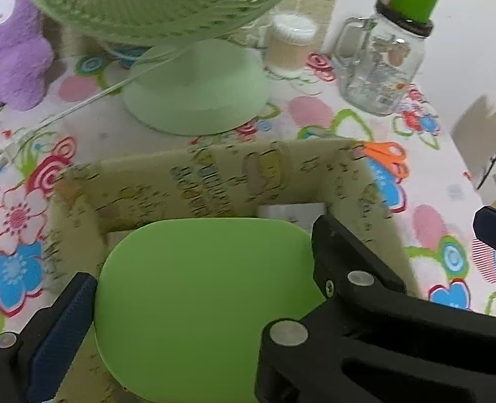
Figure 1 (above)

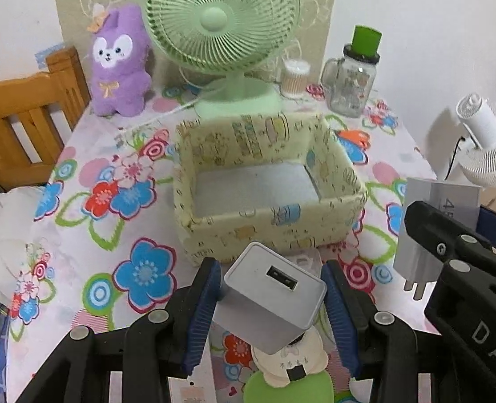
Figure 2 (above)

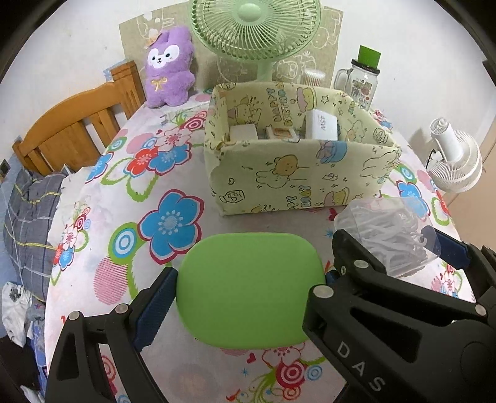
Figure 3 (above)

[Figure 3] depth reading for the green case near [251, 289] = 10 cm
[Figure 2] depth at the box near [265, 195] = 38 cm
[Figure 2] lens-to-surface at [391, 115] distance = 54 cm
